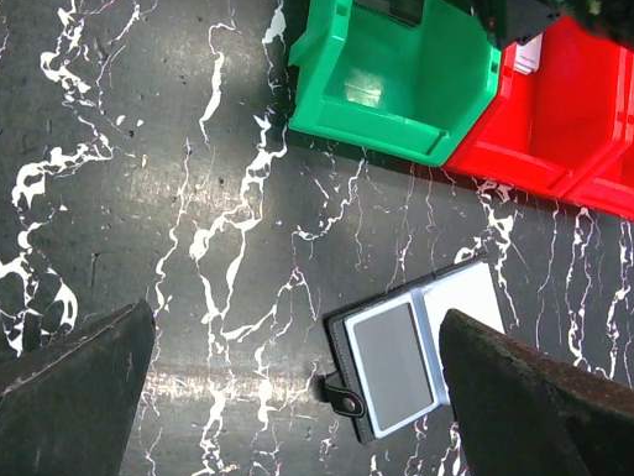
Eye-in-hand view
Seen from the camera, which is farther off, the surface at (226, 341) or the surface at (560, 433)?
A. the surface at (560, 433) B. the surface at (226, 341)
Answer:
B
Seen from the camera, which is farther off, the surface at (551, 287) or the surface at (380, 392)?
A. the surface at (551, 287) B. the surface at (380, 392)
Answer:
A
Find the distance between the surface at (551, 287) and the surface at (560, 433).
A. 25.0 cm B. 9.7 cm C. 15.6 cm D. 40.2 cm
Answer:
D
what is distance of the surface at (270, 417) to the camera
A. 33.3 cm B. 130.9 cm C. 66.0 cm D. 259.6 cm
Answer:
A
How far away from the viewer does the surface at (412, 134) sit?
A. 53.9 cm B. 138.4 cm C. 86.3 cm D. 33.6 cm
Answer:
D
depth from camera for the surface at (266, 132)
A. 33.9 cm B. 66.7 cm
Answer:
A
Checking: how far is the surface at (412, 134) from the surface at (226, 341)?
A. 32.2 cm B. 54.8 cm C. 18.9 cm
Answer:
C
